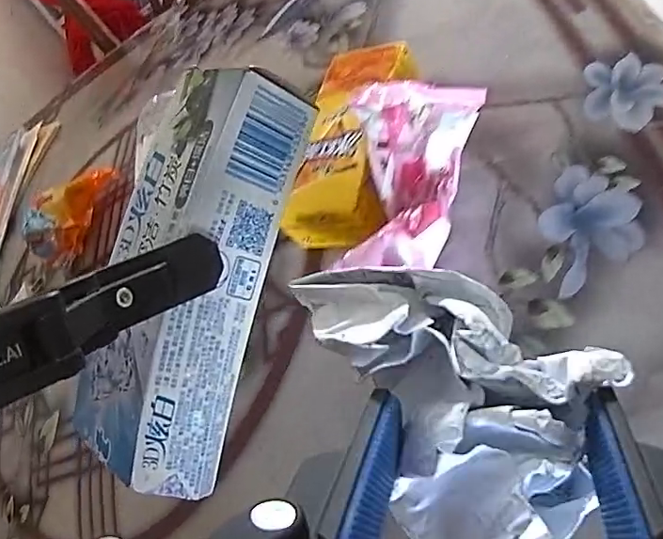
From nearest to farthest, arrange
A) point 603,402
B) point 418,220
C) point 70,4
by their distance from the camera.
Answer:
1. point 603,402
2. point 418,220
3. point 70,4

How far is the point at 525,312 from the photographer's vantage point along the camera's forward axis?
0.863 feet

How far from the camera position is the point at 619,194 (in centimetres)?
26.2

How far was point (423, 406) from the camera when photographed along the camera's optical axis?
0.398 feet

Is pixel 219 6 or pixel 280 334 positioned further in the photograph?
pixel 219 6

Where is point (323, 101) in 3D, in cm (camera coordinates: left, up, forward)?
(0.8, 10.7, 36.3)

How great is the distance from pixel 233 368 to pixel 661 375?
173 mm

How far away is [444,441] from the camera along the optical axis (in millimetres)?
115

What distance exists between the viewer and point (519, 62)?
34.4cm

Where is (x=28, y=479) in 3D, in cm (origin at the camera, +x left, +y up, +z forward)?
(26.7, -16.9, 41.8)

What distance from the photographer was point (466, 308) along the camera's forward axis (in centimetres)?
12.4

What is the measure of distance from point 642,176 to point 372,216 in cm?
14.5

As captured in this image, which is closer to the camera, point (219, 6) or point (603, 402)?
point (603, 402)

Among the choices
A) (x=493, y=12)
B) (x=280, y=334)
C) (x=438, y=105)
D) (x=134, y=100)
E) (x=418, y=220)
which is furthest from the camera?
(x=134, y=100)

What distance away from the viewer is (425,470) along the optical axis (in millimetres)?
121

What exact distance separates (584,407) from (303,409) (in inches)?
8.38

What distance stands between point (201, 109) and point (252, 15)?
432mm

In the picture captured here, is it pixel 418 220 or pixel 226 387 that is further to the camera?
pixel 418 220

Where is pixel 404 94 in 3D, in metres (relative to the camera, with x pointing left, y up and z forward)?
(-0.038, 0.096, 0.309)

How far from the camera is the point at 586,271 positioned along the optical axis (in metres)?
0.255

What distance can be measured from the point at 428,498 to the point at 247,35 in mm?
525

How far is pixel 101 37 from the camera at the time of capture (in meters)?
0.858

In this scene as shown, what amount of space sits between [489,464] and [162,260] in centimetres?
11.1
